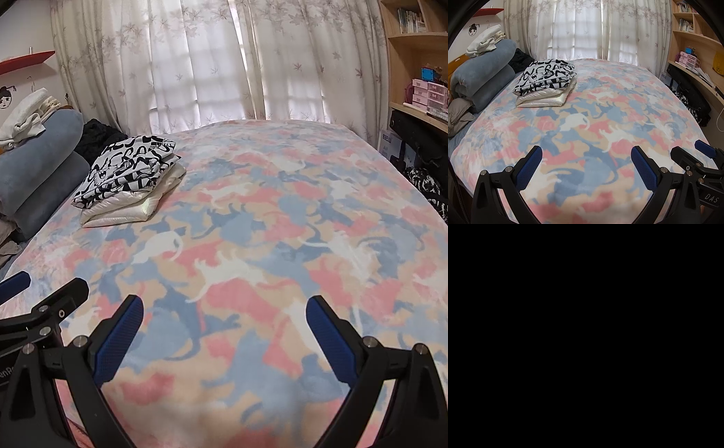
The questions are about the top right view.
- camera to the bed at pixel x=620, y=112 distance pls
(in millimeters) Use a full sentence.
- The bed at pixel x=620, y=112 appears at a camera distance of 487 millimeters.
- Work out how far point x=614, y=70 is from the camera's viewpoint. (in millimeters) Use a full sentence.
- Point x=614, y=70 has a depth from the camera of 949 millimeters.
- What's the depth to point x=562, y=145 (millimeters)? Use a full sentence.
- Point x=562, y=145 appears at a camera distance of 343 millimeters.
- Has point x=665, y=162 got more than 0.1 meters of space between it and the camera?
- yes
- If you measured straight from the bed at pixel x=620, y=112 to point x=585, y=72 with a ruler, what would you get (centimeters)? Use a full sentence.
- Measured point to point, the bed at pixel x=620, y=112 and point x=585, y=72 are 51.4 centimeters apart.
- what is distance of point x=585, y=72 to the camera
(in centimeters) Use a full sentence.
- The camera sees point x=585, y=72 at a depth of 82.8 centimeters.
